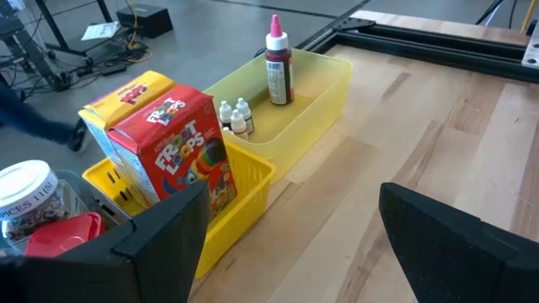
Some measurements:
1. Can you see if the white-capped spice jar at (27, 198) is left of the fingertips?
yep
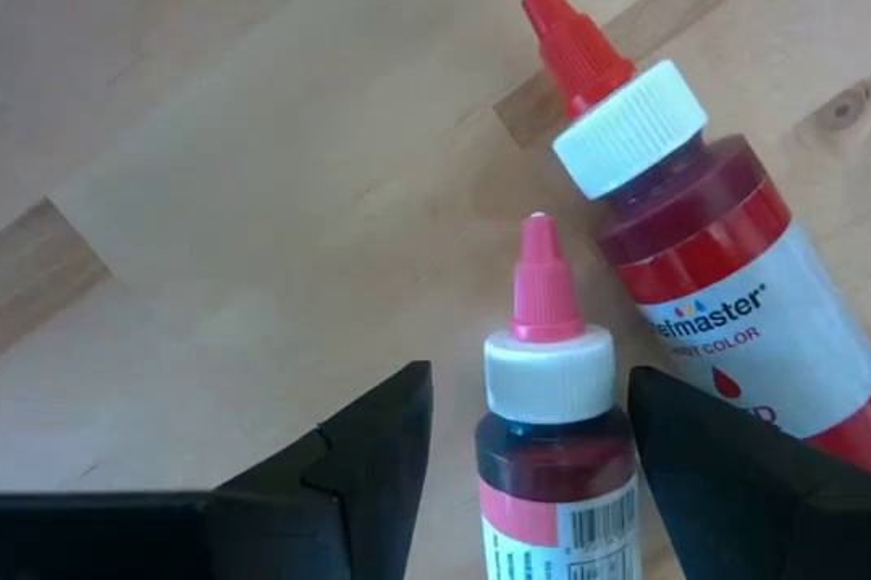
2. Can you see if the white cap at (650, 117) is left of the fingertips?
nope
